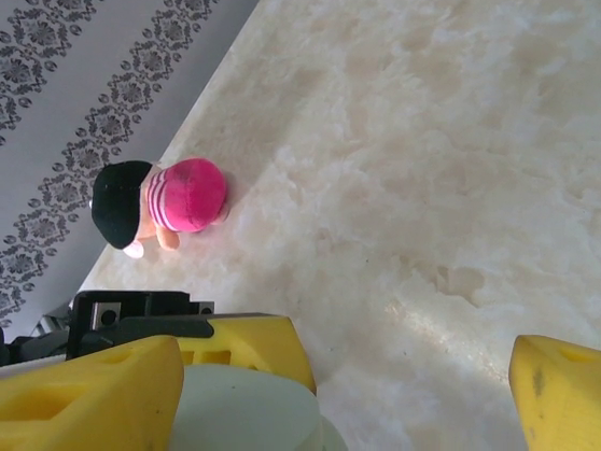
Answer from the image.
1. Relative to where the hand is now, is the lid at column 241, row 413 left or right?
I'd say left.
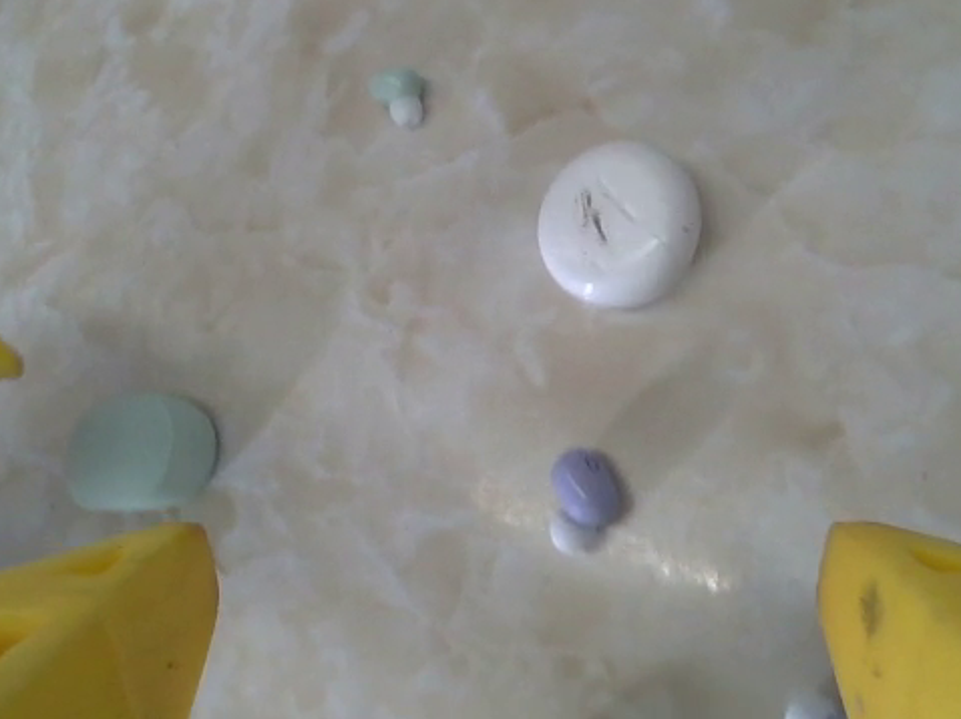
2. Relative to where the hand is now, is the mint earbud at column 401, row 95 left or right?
I'd say left.
